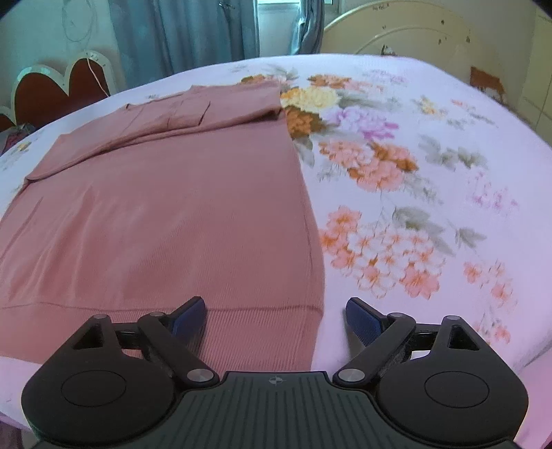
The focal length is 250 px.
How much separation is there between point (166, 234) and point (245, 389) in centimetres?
18.0

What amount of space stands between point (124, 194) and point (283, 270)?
0.655 ft

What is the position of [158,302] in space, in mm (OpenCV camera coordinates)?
(-82, 46, 166)

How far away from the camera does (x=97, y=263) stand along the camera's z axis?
0.188 m

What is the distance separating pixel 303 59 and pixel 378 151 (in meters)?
0.492

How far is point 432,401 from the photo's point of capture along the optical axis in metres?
0.041

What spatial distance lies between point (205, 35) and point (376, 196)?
146.5cm

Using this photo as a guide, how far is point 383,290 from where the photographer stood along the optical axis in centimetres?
16.4

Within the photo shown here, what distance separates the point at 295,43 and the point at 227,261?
1.499 meters

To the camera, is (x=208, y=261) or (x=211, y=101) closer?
(x=208, y=261)

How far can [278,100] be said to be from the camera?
38.6 cm

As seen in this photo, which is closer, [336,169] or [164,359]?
[164,359]

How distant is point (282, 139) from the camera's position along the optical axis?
0.294 meters

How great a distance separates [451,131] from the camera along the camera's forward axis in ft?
1.043

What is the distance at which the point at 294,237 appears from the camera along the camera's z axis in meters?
0.197

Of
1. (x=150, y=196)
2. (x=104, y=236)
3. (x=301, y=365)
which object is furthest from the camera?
(x=150, y=196)

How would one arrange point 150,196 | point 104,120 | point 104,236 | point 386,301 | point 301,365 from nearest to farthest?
point 301,365 < point 386,301 < point 104,236 < point 150,196 < point 104,120

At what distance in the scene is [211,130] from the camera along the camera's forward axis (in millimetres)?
333

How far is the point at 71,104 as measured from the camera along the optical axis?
1.181 metres

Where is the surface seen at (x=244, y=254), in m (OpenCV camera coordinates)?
(-0.021, 0.012, 0.189)

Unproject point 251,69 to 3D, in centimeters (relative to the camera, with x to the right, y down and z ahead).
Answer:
(-5.5, -41.7, 53.9)

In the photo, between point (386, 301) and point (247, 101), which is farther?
point (247, 101)

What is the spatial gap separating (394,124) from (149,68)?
4.856 ft
